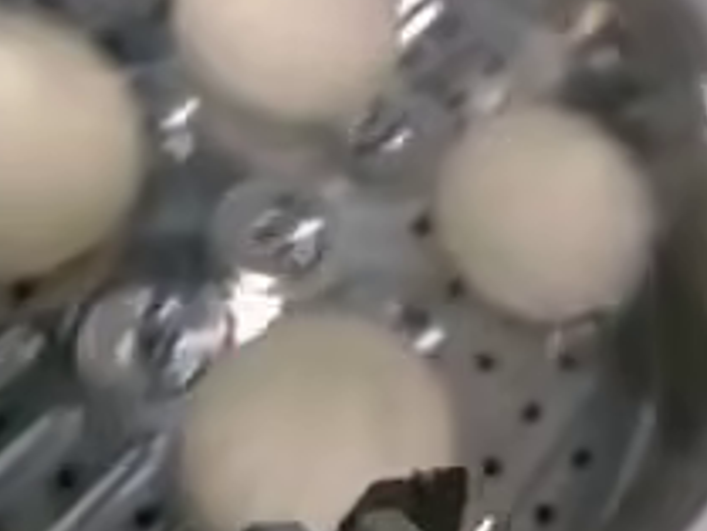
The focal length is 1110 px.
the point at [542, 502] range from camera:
35.2 centimeters
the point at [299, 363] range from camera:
32.9 centimeters
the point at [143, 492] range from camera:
32.8 centimeters
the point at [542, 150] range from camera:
36.7 centimeters
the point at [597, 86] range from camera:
41.3 centimeters
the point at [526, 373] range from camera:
37.1 centimeters
